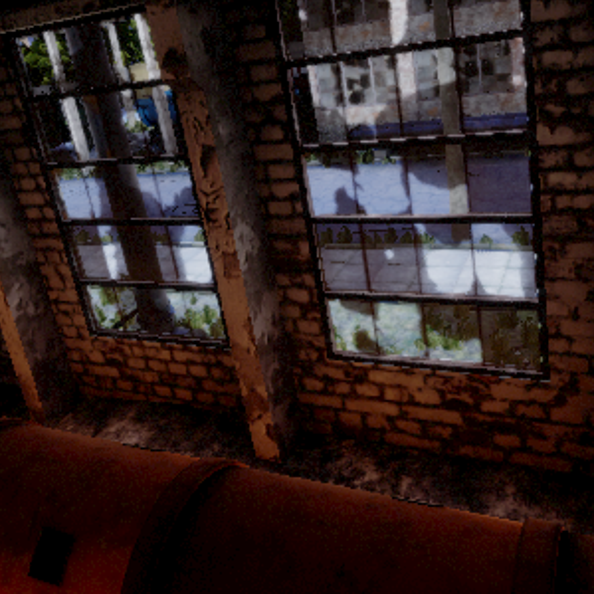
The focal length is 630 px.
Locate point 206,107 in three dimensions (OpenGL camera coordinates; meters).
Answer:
(-1.06, 2.24, -7.17)

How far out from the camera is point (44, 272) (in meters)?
10.9

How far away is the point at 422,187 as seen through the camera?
21.6 meters

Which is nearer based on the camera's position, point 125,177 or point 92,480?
point 92,480

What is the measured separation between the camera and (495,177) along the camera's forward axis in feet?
69.6

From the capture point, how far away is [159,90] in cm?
2963

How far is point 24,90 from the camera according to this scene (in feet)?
30.5

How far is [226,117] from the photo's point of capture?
7.55 m

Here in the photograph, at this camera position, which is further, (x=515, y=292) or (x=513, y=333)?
(x=515, y=292)

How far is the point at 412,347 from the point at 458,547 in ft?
25.1

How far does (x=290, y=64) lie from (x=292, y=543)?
16.9 ft

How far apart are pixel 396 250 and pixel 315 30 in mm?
14362

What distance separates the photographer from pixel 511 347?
36.7ft

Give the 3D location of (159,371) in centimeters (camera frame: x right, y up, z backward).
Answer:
(-230, -116, -1079)

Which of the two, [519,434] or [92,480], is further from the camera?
[519,434]

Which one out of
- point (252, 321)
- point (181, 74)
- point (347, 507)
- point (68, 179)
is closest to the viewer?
point (347, 507)

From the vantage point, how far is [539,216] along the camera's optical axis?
705 centimetres

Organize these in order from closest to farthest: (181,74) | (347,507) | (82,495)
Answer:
(347,507), (82,495), (181,74)

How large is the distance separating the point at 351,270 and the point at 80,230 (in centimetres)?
1223

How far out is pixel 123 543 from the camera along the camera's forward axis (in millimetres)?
5804

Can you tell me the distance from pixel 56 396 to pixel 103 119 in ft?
16.3

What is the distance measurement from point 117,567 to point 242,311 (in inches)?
137

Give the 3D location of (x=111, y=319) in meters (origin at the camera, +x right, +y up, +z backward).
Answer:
(-4.28, -0.44, -14.75)
